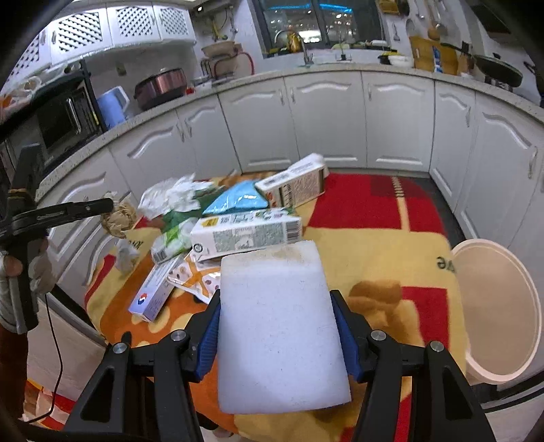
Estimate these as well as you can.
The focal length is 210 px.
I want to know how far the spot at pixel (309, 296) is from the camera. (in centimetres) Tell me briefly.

The z-distance from the camera to the spot at pixel (309, 296) is 9.4 cm.

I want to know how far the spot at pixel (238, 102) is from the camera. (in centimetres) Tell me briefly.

The z-distance from the camera to the spot at pixel (238, 102) is 113.3 cm.

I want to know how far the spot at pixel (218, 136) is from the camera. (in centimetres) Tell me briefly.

The z-distance from the camera to the spot at pixel (218, 136) is 120.1 cm.

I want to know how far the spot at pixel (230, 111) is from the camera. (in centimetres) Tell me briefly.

The z-distance from the camera to the spot at pixel (230, 111) is 118.9 cm.

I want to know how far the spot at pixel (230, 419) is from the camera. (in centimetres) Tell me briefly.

The z-distance from the camera to the spot at pixel (230, 419) is 12.4 cm.

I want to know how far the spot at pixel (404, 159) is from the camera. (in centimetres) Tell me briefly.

The z-distance from the camera to the spot at pixel (404, 159) is 110.9 cm.

